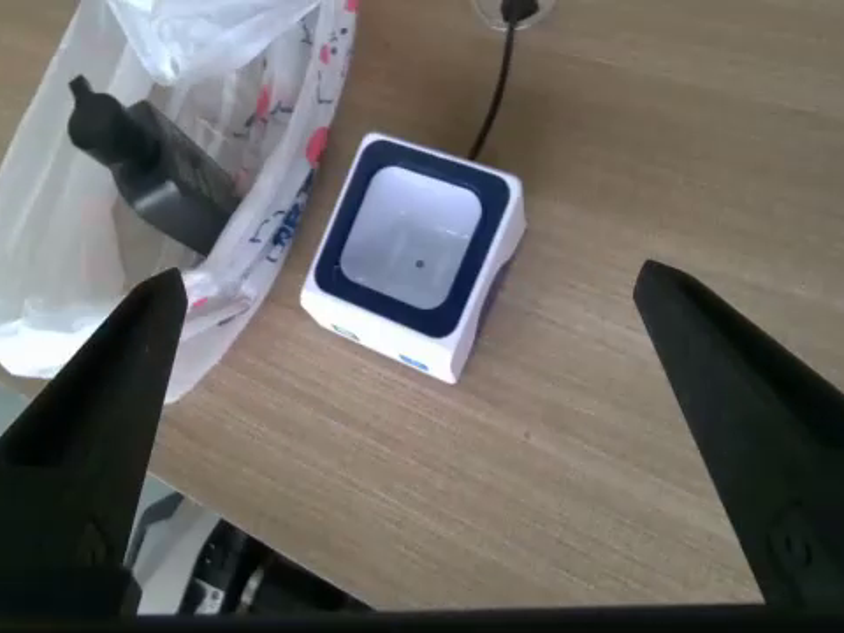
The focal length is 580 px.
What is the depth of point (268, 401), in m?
0.375
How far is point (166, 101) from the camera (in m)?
0.430
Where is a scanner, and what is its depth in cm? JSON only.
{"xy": [414, 250], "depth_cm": 31.4}
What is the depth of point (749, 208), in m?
0.345
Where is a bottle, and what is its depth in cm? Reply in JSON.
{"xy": [152, 162], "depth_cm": 31.1}
